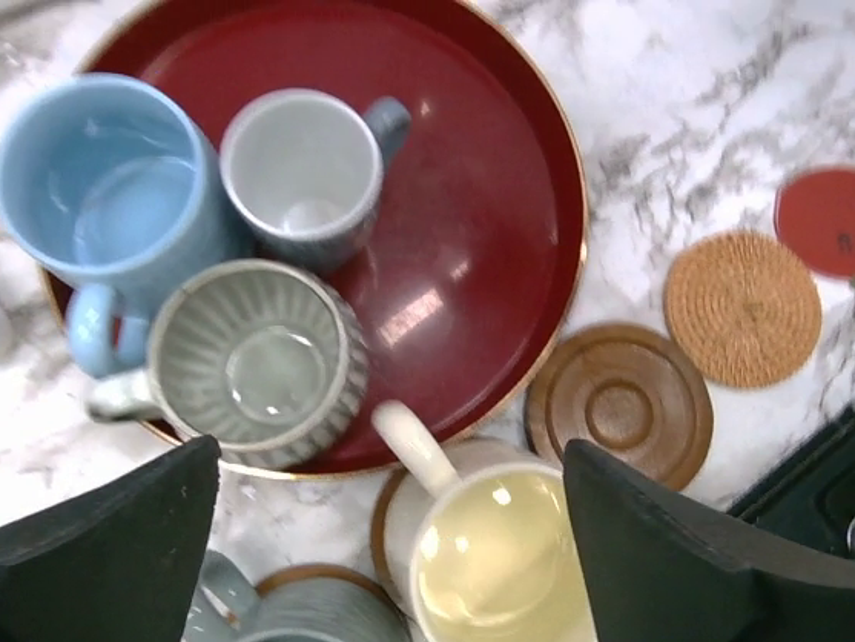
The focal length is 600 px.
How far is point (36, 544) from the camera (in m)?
0.082
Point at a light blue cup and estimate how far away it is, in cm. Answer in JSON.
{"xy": [108, 191], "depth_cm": 33.5}
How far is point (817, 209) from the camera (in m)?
0.382
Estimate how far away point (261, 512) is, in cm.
33.3
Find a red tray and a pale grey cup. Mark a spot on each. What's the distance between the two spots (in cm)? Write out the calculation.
Red tray: pixel (462, 284), depth: about 35.5 cm
Pale grey cup: pixel (257, 361), depth: about 33.5 cm
Offset across the image: about 12.5 cm
Depth offset = 35.5 - 33.5 = 2.0 cm
Total distance = sqrt(offset across the image^2 + depth offset^2) = sqrt(12.5^2 + 2.0^2) = 12.7 cm
